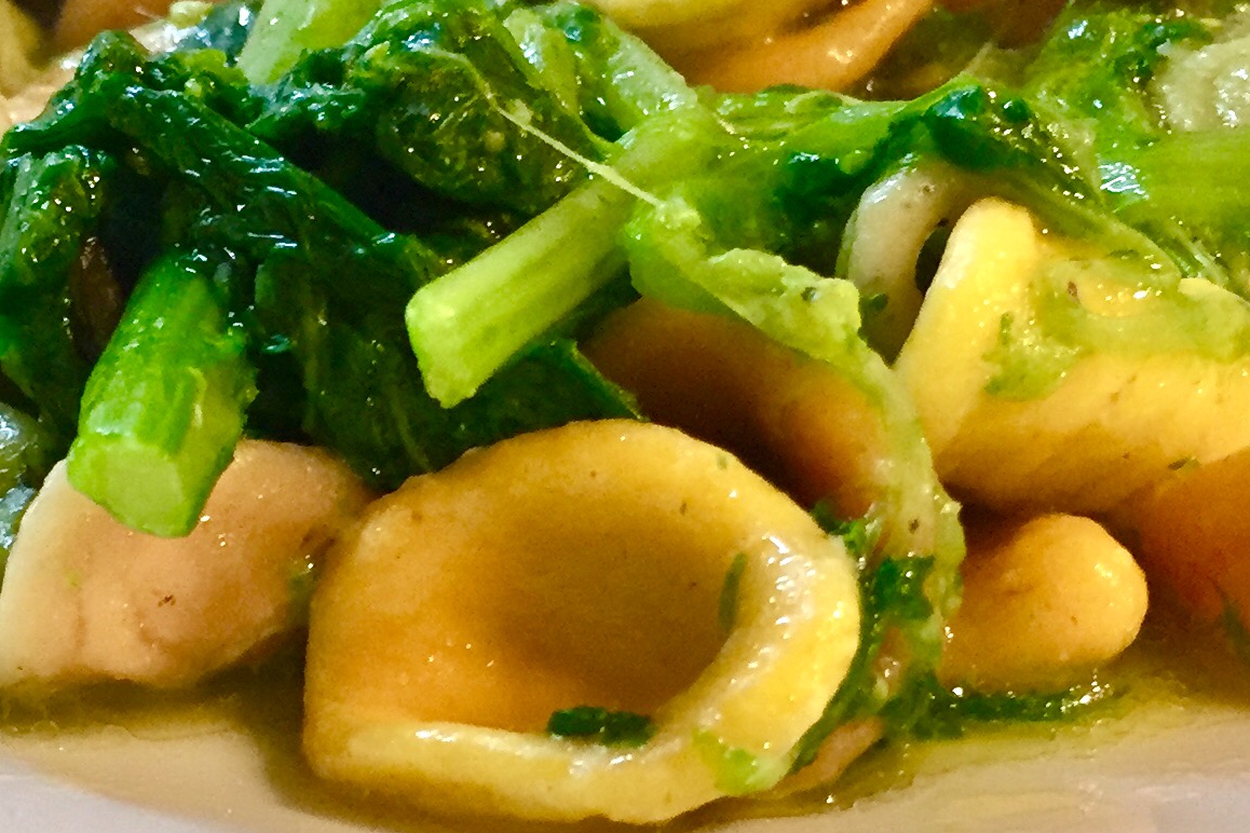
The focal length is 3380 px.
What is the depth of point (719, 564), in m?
0.153
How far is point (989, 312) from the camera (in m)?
0.156
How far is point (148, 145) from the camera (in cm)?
16.6
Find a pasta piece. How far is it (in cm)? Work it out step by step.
Pixel: (574, 631)
Opposite edges: (307, 667), (857, 596)
Apparent span = sqrt((857 - 307)^2 + (667 - 596)^2) = 555 px
Real span: about 2.5 cm
Depth = focal length * real span / apparent span = 3380 * 2.5 / 555 = 15.2 cm
